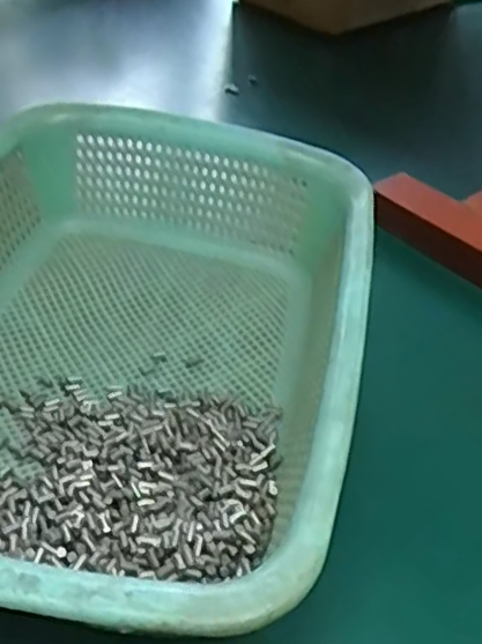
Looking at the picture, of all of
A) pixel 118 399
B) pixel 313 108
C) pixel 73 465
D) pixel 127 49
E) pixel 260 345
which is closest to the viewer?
pixel 73 465

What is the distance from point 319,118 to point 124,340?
39.3cm

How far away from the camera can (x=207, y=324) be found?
42.7 cm

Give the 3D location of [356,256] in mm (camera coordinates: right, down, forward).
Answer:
(57, -32, 356)

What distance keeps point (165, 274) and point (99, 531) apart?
20.2 cm

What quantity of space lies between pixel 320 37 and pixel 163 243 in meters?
0.539

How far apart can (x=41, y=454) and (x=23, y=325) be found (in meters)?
0.100

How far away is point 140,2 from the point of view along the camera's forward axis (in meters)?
1.100

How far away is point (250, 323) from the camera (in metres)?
0.424

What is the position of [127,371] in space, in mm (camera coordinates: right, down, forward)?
(-61, 27, 386)

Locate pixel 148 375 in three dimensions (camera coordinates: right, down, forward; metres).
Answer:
(-0.050, 0.028, 0.386)

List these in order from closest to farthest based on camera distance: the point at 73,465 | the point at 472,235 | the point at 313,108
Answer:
the point at 73,465, the point at 472,235, the point at 313,108

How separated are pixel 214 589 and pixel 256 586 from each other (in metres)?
0.013

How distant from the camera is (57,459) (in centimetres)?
32.7

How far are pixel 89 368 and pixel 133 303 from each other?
6.2 centimetres

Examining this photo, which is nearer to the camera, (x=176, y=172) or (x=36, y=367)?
(x=36, y=367)

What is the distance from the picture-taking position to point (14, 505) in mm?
298

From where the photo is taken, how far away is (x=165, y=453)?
0.337 metres

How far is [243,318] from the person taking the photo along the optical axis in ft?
1.399

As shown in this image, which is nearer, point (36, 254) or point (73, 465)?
point (73, 465)

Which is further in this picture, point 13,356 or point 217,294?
point 217,294

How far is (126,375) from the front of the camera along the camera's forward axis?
38.4 cm

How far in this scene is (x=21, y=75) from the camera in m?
1.007
